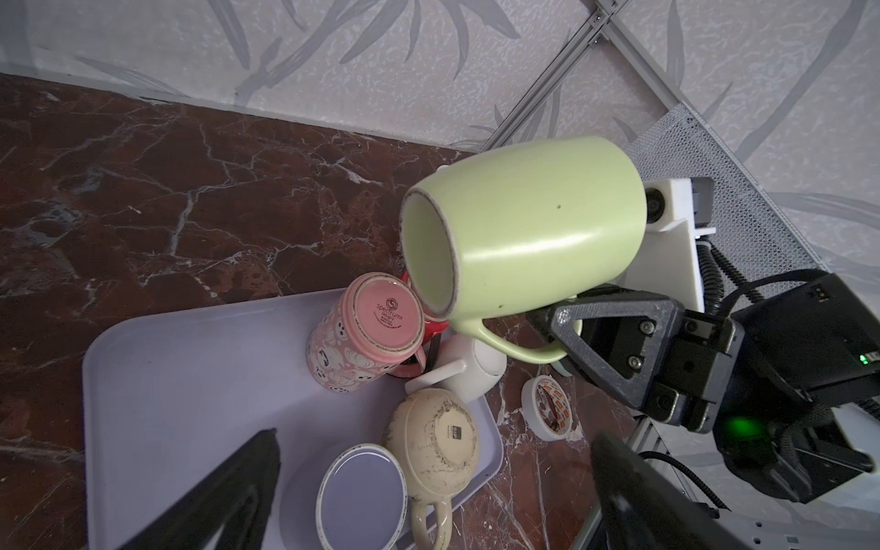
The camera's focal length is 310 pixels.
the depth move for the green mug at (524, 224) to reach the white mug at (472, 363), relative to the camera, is farther
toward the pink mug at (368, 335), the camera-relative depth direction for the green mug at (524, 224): farther
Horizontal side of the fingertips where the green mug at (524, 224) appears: right
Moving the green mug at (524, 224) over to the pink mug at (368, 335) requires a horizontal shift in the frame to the left.
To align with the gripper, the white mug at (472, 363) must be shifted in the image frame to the left.
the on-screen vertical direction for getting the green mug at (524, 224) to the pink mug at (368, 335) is down
